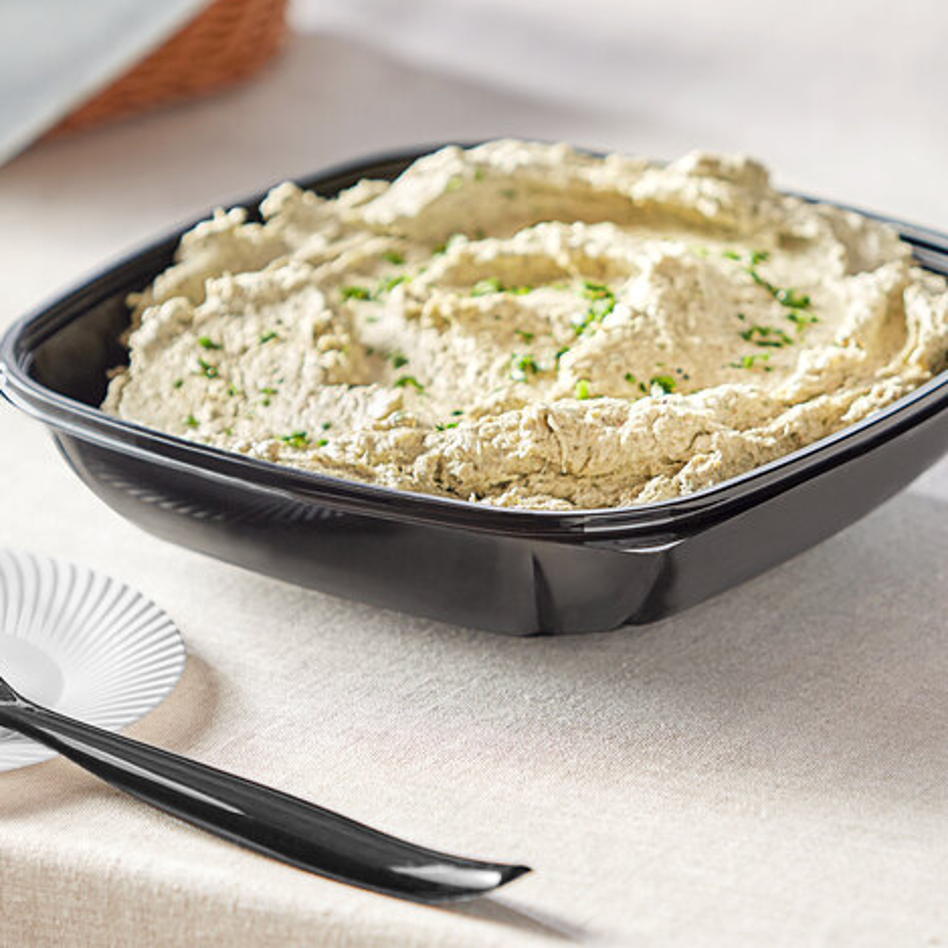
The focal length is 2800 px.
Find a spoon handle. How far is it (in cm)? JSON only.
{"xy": [259, 813], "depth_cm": 71.3}
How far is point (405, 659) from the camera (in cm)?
80.2
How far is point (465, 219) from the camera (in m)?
0.931
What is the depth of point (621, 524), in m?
0.729
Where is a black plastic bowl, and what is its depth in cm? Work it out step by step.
Position in the image: (492, 538)
Opposite edges: (71, 465), (928, 465)
Span in the image = 928 - 71 = 857 px
Physical span ~ 23.6 cm
Depth = focal length * physical span / span in the image = 2800 * 23.6 / 857 = 77.1 cm
